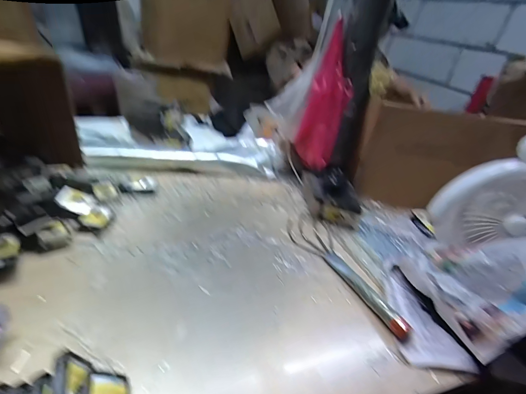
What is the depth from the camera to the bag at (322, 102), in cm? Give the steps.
Edges: (342, 20), (296, 154)
Physical size across the view ≈ 34.9 cm
Apparent size = sqrt((342 - 296)^2 + (154 - 20)^2) = 142 px
Focal length ≈ 300 px
Distance = focal length * physical size / apparent size = 300 * 34.9 / 142 = 73.7 cm
